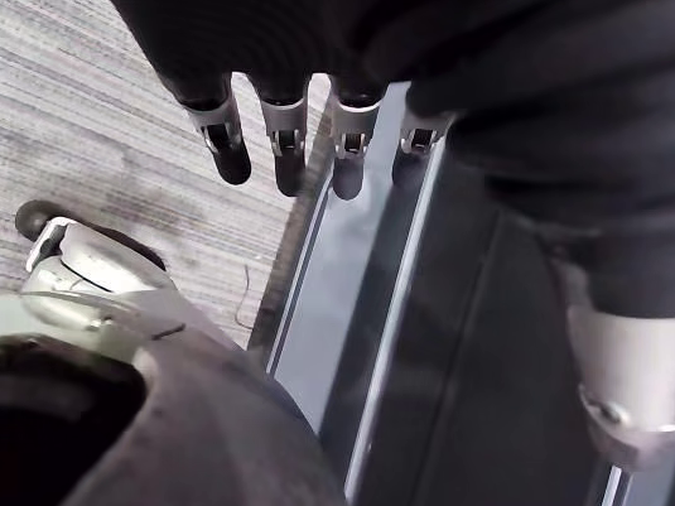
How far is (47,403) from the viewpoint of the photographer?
10.4 centimetres

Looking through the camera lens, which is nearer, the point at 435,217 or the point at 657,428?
the point at 657,428

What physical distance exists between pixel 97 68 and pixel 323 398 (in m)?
0.543

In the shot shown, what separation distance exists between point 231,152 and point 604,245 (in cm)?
11.9

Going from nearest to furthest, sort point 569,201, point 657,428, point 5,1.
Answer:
point 569,201
point 657,428
point 5,1

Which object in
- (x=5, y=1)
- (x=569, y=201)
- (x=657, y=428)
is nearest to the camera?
(x=569, y=201)

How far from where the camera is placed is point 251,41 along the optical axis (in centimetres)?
7.7

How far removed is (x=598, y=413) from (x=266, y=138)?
2.031 ft

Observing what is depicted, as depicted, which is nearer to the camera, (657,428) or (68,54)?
(657,428)

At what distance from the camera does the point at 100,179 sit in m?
0.533

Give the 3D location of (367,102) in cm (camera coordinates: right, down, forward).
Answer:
(1.0, -4.8, 12.7)

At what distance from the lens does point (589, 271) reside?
0.072 m

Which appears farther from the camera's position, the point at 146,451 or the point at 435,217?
the point at 435,217

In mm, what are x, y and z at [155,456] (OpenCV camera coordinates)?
(-39, 44, 80)

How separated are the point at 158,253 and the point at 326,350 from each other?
28.6 cm

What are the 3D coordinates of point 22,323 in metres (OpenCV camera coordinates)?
(-0.123, 0.028, 0.148)

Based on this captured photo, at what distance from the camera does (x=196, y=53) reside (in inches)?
3.23

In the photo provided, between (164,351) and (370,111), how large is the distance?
0.104 metres

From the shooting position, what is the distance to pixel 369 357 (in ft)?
1.876

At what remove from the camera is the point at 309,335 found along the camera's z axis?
1.755 feet

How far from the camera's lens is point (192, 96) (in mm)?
103

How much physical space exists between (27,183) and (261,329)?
376 millimetres

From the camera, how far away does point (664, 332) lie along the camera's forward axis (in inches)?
2.92
